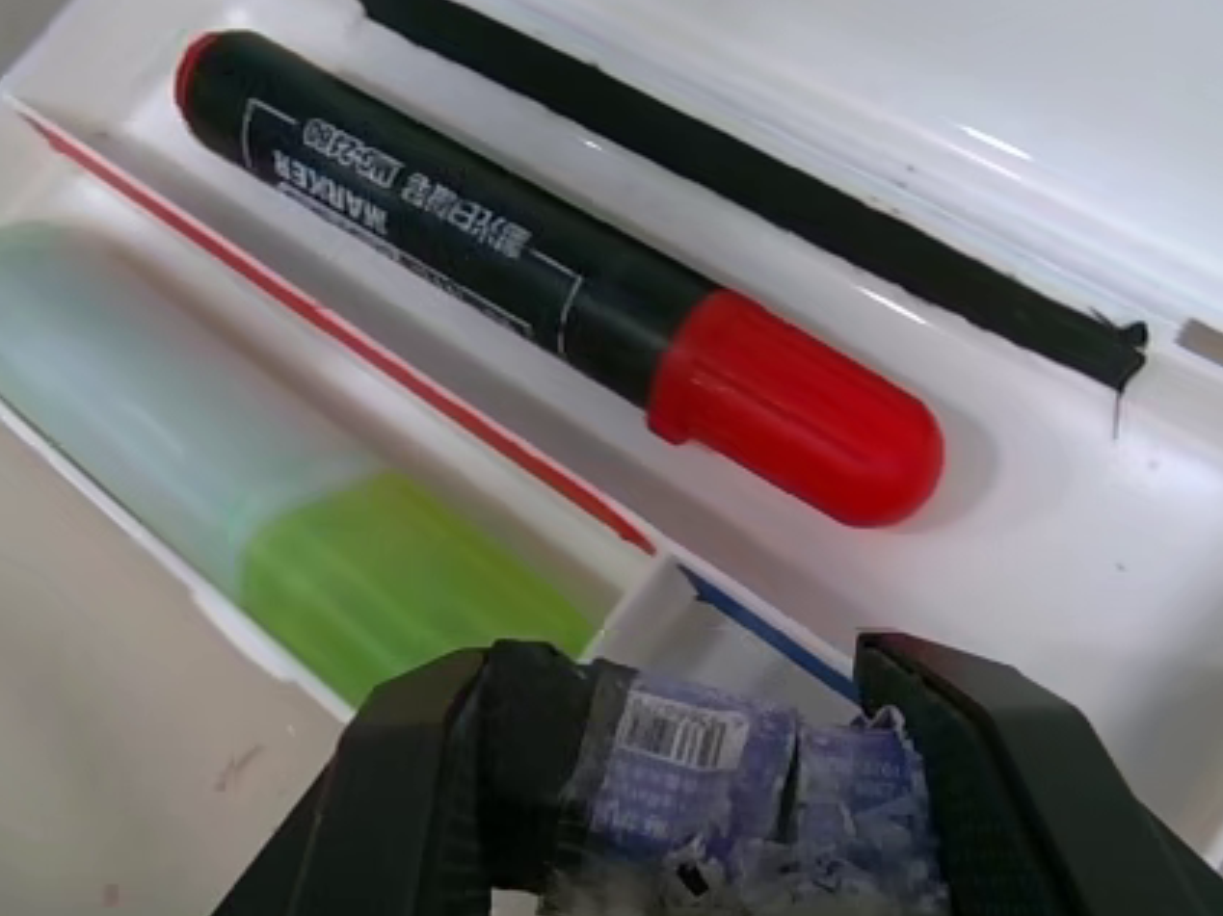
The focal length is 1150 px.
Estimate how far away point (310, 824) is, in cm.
7.1
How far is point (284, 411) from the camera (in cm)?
15.0
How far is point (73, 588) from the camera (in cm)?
16.6
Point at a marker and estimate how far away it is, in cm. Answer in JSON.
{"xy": [715, 368], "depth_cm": 13.2}
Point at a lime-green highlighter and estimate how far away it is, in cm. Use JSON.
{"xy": [331, 547], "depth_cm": 13.4}
